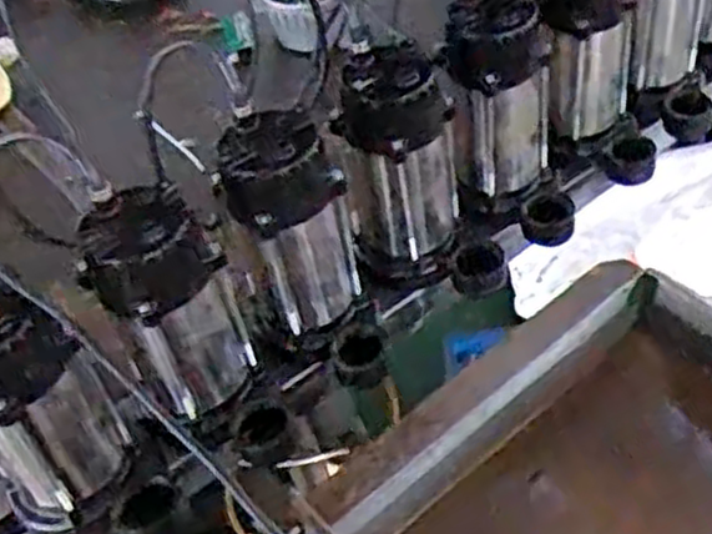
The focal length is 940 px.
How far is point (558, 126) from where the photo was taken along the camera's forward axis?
1017 millimetres

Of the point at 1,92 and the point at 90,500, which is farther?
the point at 1,92

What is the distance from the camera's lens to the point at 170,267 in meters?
0.75

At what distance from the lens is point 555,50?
0.95m

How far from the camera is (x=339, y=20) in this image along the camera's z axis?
1.23 metres

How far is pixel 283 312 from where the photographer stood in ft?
2.87

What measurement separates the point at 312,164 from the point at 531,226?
272 millimetres

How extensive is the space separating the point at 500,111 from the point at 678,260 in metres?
0.64

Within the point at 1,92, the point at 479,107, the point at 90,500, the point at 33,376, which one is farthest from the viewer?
the point at 1,92

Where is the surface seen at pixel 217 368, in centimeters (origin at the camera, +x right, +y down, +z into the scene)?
(-11.9, 8.8, 83.4)

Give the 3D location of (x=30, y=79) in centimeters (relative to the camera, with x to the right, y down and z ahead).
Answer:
(-41.8, -24.3, 127.5)

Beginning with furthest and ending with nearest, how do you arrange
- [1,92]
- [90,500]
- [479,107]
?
[1,92] → [479,107] → [90,500]

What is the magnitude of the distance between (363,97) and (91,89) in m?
0.58

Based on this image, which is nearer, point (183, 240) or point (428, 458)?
point (183, 240)

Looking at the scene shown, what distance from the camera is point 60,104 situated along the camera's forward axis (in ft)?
4.21

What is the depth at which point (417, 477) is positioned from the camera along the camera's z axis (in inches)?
33.62

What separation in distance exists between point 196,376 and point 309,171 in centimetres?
19.8

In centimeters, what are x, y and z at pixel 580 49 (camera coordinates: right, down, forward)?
(23.2, -22.5, 95.8)

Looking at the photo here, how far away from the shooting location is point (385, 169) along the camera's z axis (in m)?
0.86

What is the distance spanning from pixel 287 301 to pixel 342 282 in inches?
2.40

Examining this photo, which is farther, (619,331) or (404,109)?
(619,331)

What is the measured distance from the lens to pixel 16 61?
4.113 ft

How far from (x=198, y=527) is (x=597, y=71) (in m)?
0.61
